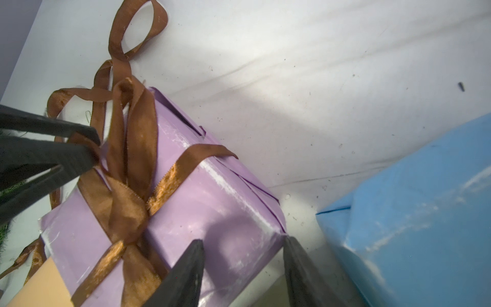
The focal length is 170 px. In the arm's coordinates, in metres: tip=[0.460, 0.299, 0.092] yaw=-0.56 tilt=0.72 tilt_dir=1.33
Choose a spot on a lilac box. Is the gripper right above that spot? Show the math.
Lilac box: pixel (222, 208)
Spot straight below the gripper: (243, 248)
Error right in the picture ≈ -0.010 m
Error up in the picture ≈ 0.020 m
Picture right, in the arm's axes = (cos(yaw), sin(yaw)) = (cos(-0.56), sin(-0.56)) = (0.847, -0.531)
Picture up, in the arm's axes = (-sin(yaw), cos(yaw)) = (0.531, 0.847)
Move = error right × picture right + error up × picture up = -0.010 × (0.847, -0.531) + 0.020 × (0.531, 0.847) = (0.002, 0.022) m
New position = tip + move = (0.460, 0.299) + (0.002, 0.022) = (0.462, 0.321) m
Distance to move = √(0.002² + 0.022²) = 0.022 m
Lined up (within 0.02 m)? 0.022 ≥ 0.02, so no
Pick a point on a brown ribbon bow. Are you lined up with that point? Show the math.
Brown ribbon bow: pixel (123, 206)
Spot straight below the gripper: (243, 248)
Error right in the picture ≈ -0.070 m
Error up in the picture ≈ 0.020 m
Picture right, in the arm's axes = (cos(yaw), sin(yaw)) = (cos(-0.56), sin(-0.56)) = (0.847, -0.531)
Picture up, in the arm's axes = (-sin(yaw), cos(yaw)) = (0.531, 0.847)
Move = error right × picture right + error up × picture up = -0.070 × (0.847, -0.531) + 0.020 × (0.531, 0.847) = (-0.049, 0.054) m
New position = tip + move = (0.460, 0.299) + (-0.049, 0.054) = (0.411, 0.353) m
Distance to move = √((-0.049)² + 0.054²) = 0.073 m
Lined up (within 0.02 m)? 0.073 ≥ 0.02, so no
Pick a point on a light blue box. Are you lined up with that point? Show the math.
Light blue box: pixel (406, 230)
Spot straight below the gripper: (243, 248)
Error right in the picture ≈ 0.074 m
Error up in the picture ≈ 0.014 m
Picture right, in the arm's axes = (cos(yaw), sin(yaw)) = (cos(-0.56), sin(-0.56)) = (0.847, -0.531)
Picture up, in the arm's axes = (-sin(yaw), cos(yaw)) = (0.531, 0.847)
Move = error right × picture right + error up × picture up = 0.074 × (0.847, -0.531) + 0.014 × (0.531, 0.847) = (0.070, -0.027) m
New position = tip + move = (0.460, 0.299) + (0.070, -0.027) = (0.530, 0.272) m
Distance to move = √(0.070² + (-0.027)²) = 0.075 m
Lined up (within 0.02 m)? 0.075 ≥ 0.02, so no
